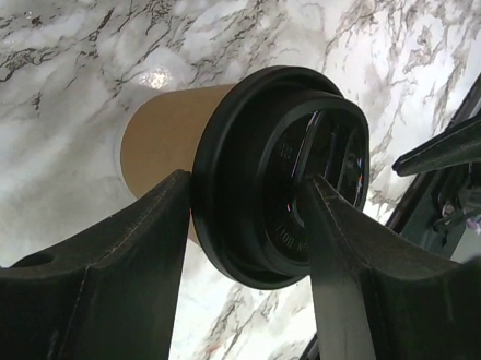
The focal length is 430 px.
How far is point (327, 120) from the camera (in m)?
0.168
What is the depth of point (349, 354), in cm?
7.4
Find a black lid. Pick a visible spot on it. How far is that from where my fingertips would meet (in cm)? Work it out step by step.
Where the fingertips would meet: at (245, 180), depth ~ 14.9 cm
Black lid: at (284, 127), depth ~ 14.6 cm
Forward = object depth - fingertip depth = 14.6 - 14.9 = -0.3 cm
Right of the fingertips ~ 1.3 cm
Down from the fingertips ~ -1.8 cm
Straight-line distance = sqrt(forward**2 + right**2 + down**2) = sqrt((-0.3)**2 + 1.3**2 + (-1.8)**2) = 2.2 cm
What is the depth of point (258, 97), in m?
0.155
